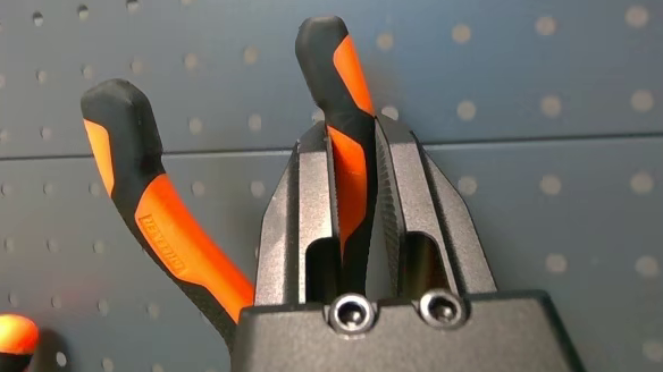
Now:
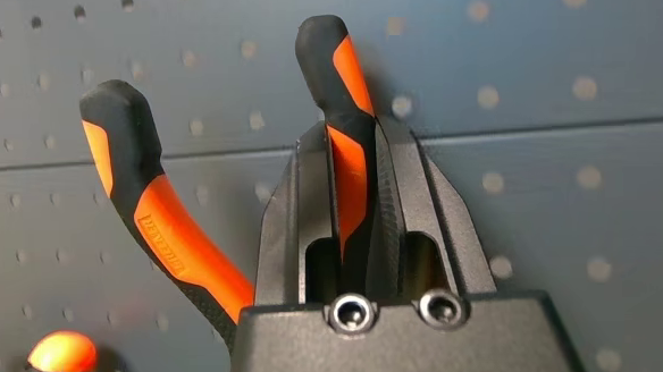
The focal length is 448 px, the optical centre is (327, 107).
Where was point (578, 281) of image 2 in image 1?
hidden
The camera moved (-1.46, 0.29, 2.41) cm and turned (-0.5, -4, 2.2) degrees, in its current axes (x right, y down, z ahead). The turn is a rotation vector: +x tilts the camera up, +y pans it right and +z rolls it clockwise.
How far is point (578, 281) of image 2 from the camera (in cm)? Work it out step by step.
Same point in image 1: hidden, so can't triangulate
Estimated depth ≈ 13.5 cm
